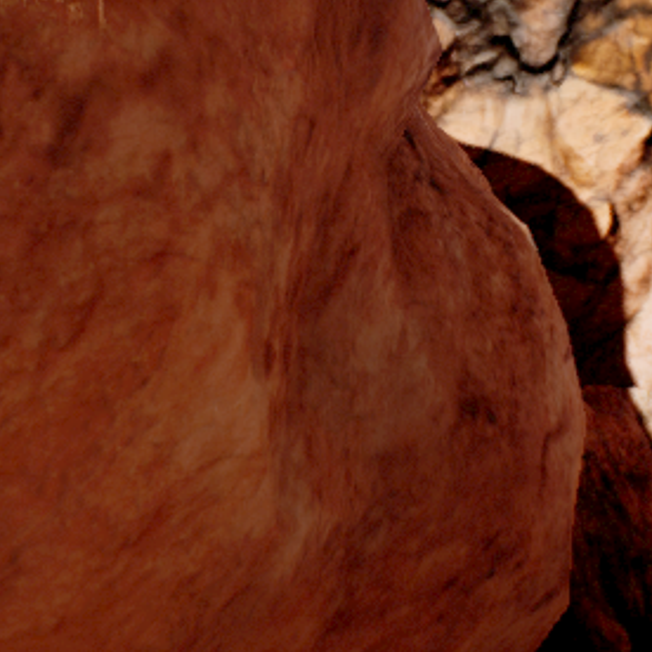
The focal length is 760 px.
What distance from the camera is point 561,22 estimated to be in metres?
19.6

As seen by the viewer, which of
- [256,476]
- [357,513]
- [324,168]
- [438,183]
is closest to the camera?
[256,476]

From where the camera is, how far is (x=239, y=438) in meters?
2.72

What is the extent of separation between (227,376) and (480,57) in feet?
68.8

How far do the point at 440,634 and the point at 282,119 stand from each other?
11.8 ft

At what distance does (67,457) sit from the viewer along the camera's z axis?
2091 millimetres

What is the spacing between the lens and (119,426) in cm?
219

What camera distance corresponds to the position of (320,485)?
3.67 meters

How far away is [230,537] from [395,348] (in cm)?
169

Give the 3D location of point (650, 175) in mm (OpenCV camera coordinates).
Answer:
(8409, -3934, 18885)

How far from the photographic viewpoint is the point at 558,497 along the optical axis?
19.4 feet

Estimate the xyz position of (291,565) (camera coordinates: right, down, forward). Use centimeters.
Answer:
(-14, 102, 354)

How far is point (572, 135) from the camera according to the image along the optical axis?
19568 millimetres

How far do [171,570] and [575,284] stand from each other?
17.2 metres

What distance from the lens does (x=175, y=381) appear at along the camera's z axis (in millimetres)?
2290

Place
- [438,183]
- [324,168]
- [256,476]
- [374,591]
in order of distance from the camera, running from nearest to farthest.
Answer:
[256,476] → [324,168] → [374,591] → [438,183]

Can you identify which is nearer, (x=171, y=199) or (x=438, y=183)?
(x=171, y=199)

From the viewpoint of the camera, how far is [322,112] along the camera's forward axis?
118 inches

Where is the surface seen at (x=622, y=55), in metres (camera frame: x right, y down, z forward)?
(7.82, -7.15, 18.79)

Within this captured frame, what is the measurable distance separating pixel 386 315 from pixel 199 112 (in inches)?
90.9

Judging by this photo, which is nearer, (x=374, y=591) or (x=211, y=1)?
(x=211, y=1)

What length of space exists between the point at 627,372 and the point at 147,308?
1820cm

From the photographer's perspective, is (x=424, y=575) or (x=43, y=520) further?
(x=424, y=575)
